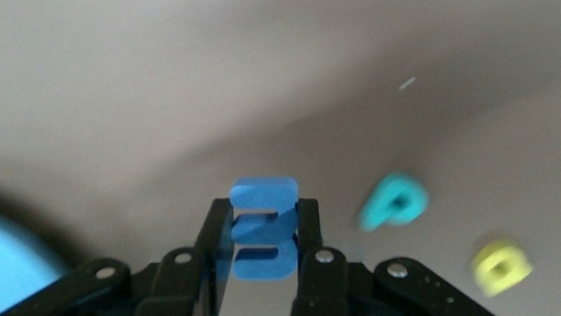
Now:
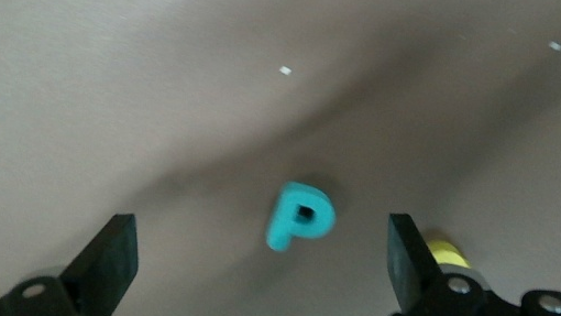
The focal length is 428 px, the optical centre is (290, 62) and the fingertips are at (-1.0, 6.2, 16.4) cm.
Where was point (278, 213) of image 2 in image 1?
[374, 199]
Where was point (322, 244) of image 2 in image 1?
[404, 230]
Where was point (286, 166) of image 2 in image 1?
[389, 161]
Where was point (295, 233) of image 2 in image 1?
[385, 218]
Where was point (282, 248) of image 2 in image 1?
[372, 228]
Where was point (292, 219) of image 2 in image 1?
[385, 206]
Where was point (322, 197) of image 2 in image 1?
[416, 191]
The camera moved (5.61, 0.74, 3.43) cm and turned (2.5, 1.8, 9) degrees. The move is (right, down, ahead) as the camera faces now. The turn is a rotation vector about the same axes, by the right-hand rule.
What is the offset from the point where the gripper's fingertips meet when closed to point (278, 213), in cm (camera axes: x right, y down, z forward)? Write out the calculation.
Match in image 1: (374, 199)
Lens distortion: small
Without the rotation = (374, 199) rotated by (-2.5, -1.8, -9) degrees = (383, 205)
Disparity in x = 383 - 278 = 105 px
Pixels from centre = 383 - 290 = 93 px
Depth = (focal length * move right - pixels from centre * move ahead) / disparity = (428 * 5.61 - 93 * 3.43) / 105 = (2401.08 - 318.99) / 105 = 2082.09 / 105 = 19.8 cm
Right of the camera = (x - centre x) * depth / focal length = (278 - 290) * 19.8 / 428 = -0.6 cm
Down from the camera = (y - centre y) * depth / focal length = (213 - 62) * 19.8 / 428 = 7.0 cm
From the fingertips = (right, down, depth) - fingertips = (-0.6, 7.0, 19.8) - (-1.0, 6.2, 16.4) = (0.4, 0.8, 3.4) cm
Between the fingers? no
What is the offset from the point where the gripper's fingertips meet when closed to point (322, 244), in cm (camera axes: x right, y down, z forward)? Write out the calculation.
Match in image 1: (404, 230)
Lens distortion: small
Without the rotation = (404, 230) rotated by (-2.5, -1.8, -9) degrees = (418, 231)
Disparity in x = 418 - 322 = 96 px
Pixels from centre = 418 - 290 = 128 px
Depth = (focal length * move right - pixels from centre * move ahead) / disparity = (428 * 5.61 - 128 * 3.43) / 96 = (2401.08 - 439.04) / 96 = 1962.04 / 96 = 20.4 cm
Right of the camera = (x - centre x) * depth / focal length = (322 - 290) * 20.4 / 428 = 1.5 cm
Down from the camera = (y - centre y) * depth / focal length = (244 - 62) * 20.4 / 428 = 8.7 cm
From the fingertips = (right, down, depth) - fingertips = (1.5, 8.7, 20.4) - (-1.0, 6.2, 16.4) = (2.5, 2.5, 4.0) cm
Between the fingers? no
